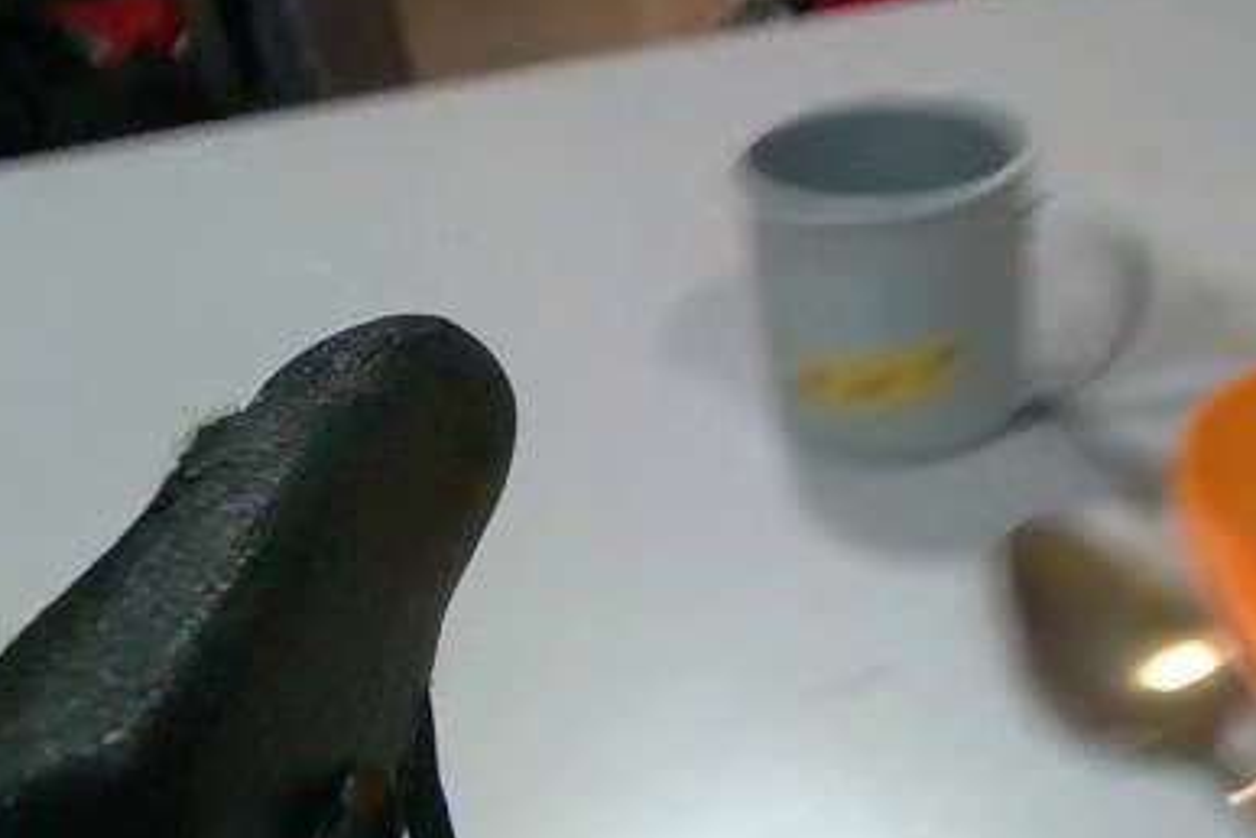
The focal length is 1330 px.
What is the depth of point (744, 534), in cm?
34.5
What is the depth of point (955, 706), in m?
0.285
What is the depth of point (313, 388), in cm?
8.1
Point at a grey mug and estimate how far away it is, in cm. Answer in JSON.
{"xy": [894, 277], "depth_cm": 33.7}
